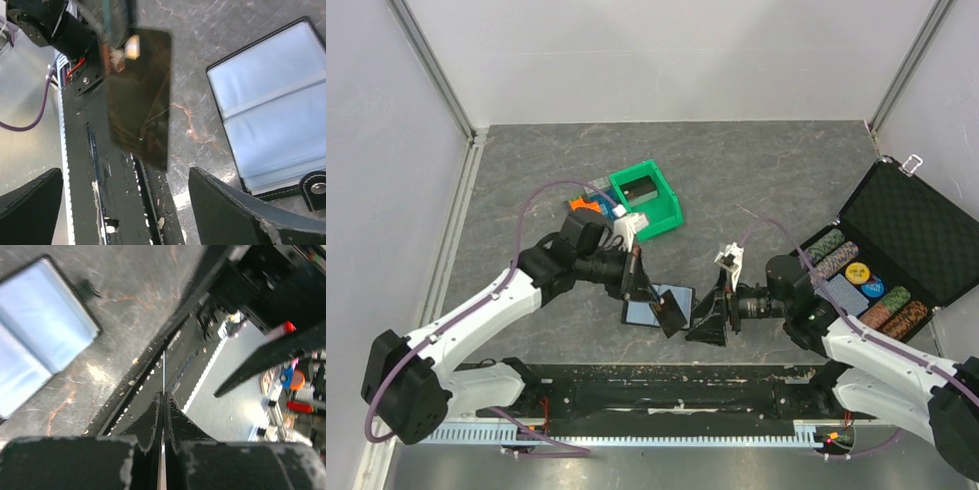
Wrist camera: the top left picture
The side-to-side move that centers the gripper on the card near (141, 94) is 0.9 centimeters right.
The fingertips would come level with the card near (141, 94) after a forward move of 3.4 centimeters.
